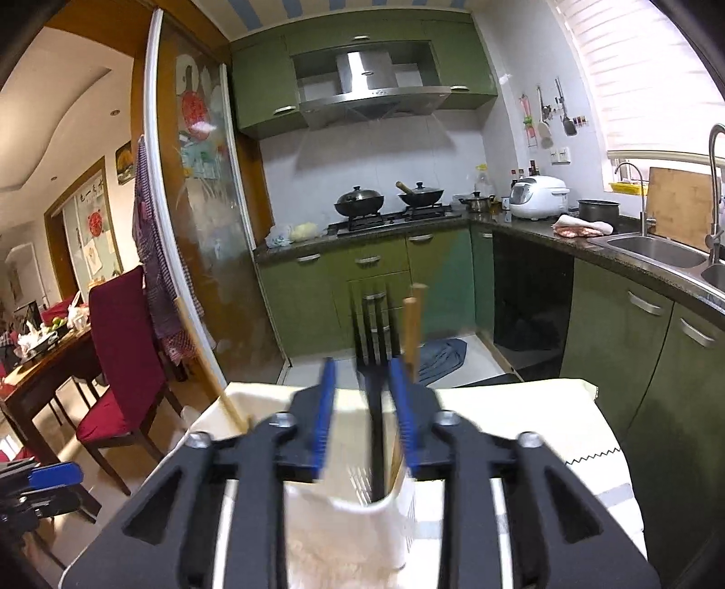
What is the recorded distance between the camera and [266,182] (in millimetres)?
1929

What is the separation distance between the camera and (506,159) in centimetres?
158.3

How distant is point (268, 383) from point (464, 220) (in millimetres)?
1477

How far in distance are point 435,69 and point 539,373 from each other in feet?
6.286

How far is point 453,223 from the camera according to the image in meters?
1.520

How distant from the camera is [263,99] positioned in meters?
1.368

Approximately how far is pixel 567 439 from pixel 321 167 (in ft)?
6.893

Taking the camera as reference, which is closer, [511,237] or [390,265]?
[511,237]

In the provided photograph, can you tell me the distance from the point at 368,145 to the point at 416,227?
2.787 feet

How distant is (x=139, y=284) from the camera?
0.963 metres

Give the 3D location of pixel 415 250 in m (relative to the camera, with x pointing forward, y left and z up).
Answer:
(1.573, -0.317, 0.281)

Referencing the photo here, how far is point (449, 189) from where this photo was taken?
196.2cm

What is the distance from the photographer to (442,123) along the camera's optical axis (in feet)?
5.890

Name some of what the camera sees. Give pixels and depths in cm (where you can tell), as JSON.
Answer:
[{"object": "holder", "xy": [357, 530], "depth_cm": 10.6}, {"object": "sink", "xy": [656, 249]}, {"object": "red chair", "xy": [122, 362]}, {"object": "black fork", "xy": [375, 362], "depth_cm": 13.2}]

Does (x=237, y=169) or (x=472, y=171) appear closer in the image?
(x=237, y=169)

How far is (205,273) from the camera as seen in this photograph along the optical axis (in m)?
1.071

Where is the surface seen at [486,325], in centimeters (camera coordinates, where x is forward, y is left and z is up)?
(156.3, -76.5, -15.9)

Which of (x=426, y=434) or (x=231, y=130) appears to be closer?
(x=426, y=434)
